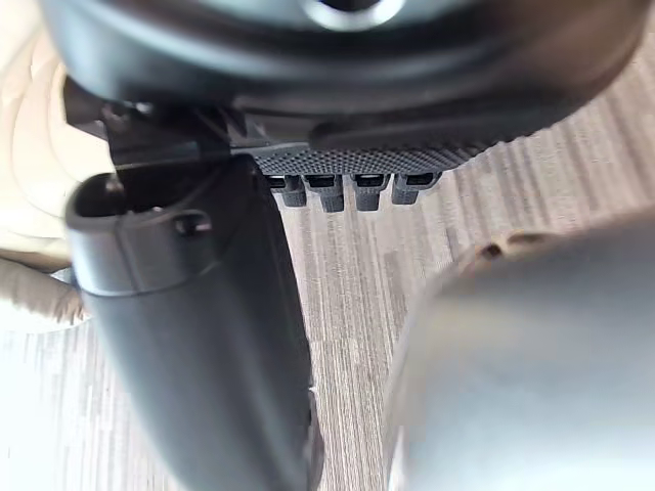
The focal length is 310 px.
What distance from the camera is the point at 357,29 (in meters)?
0.04

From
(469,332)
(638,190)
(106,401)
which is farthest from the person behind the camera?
(106,401)

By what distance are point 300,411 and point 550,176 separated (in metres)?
0.63

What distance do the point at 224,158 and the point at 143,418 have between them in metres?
0.05

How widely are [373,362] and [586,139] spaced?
1.808 ft

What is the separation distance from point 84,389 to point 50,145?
0.77m

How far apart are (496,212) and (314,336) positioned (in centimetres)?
43.8

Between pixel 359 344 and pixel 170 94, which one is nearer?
pixel 170 94

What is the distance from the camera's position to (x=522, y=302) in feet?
0.30

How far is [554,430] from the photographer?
7.1 cm

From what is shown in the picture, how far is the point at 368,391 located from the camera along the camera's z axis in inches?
23.54

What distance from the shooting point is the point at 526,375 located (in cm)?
7.9

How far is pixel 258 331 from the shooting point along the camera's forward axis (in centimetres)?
5.3

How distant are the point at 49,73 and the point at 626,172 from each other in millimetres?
1163

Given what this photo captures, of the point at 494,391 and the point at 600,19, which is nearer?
the point at 600,19

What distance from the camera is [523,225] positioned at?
53.9 cm

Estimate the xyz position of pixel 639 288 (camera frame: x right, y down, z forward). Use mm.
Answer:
(78, 10, 77)

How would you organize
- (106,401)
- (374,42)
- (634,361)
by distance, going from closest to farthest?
(374,42) → (634,361) → (106,401)

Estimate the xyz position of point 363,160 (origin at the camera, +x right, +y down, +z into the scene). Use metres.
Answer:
(0.006, -0.020, 0.067)

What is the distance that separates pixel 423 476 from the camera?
0.08 m

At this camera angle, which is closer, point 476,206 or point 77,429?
point 476,206

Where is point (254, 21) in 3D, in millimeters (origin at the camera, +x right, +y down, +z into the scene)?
(-9, -26, 35)

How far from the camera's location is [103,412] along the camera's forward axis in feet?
2.97
